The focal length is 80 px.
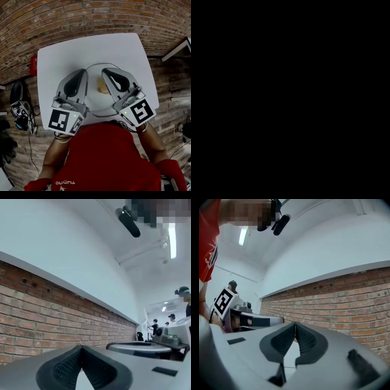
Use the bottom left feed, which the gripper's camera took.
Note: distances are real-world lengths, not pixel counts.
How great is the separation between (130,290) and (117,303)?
4.559ft

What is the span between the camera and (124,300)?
165.3 cm

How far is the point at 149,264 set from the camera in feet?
8.660

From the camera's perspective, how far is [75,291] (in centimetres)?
72.0

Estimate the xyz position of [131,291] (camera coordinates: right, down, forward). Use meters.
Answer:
(1.188, -0.121, 2.596)

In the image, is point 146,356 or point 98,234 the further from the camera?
point 98,234

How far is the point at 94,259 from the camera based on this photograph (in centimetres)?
109.7

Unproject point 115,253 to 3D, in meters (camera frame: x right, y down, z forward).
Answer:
(0.632, -1.242, 2.329)

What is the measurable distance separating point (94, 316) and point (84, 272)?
517mm

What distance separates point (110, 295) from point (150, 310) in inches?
136.28

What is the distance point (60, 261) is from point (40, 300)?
356 mm

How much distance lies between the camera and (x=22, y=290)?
40.8cm

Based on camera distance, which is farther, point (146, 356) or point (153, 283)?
point (153, 283)

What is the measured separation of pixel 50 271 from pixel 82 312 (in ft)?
1.681

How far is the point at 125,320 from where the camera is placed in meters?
1.835

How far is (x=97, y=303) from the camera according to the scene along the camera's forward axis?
3.463 feet

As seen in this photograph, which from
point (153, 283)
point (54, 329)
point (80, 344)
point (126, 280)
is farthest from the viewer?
point (153, 283)

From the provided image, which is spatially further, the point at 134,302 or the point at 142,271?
the point at 142,271

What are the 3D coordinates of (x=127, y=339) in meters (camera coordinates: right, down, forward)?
(0.821, 1.079, 1.728)

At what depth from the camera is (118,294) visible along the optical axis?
1458 mm

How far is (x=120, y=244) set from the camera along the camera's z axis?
2082 mm

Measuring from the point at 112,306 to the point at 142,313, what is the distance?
2495 millimetres

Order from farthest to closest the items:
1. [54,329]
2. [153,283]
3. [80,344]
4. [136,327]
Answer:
[153,283] → [136,327] → [80,344] → [54,329]
